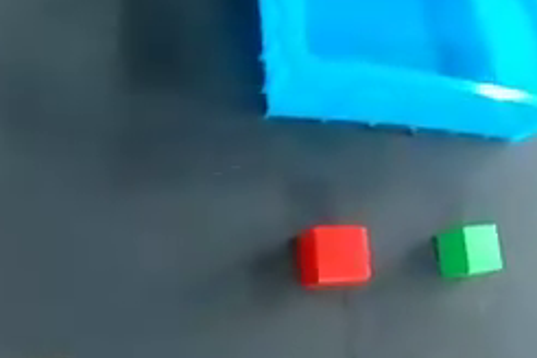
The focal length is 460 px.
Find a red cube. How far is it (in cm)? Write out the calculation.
Position in the image: (335, 254)
Endpoints: (333, 225), (333, 287)
Apparent size = 287 − 225 = 62 px
Physical size ≈ 3.2 cm
Distance = focal length × physical size ÷ apparent size = 460 × 3.2 ÷ 62 = 23.7 cm
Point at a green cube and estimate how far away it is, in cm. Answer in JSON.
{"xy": [466, 249], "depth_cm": 25.3}
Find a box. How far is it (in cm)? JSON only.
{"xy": [398, 16], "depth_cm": 32.0}
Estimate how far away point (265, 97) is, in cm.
28.3
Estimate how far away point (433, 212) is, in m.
0.29
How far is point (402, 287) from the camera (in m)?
0.27
